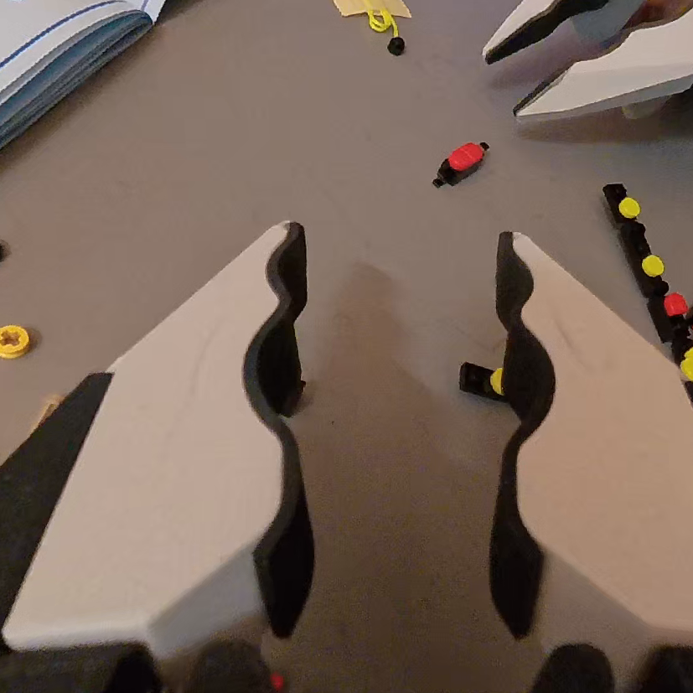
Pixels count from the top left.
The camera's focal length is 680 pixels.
Give the depth of the point at (487, 586) relative to the camera. (Unit: centimetres) Format: JSON -> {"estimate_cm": 17.7}
How much farther from the viewer is the point at (561, 75) than the point at (91, 492)? (Unit: centimetres) Format: JSON -> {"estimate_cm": 15.3}
Check: the point at (3, 581) nearer than 10cm to camera? Format: JSON -> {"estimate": true}
More than 10cm between the camera and the point at (564, 594)? Format: JSON -> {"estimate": false}
From the camera's point of view, is the point at (504, 520) more than 6.4cm away? Format: JSON -> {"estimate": true}
What depth would a depth sensor at the camera report for the point at (667, 68)? (Unit: centimetres) Format: JSON -> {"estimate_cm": 22.1}
distance the point at (561, 75) and the point at (487, 586)
(Unit: centimetres) Format: JSON -> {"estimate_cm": 17.6}
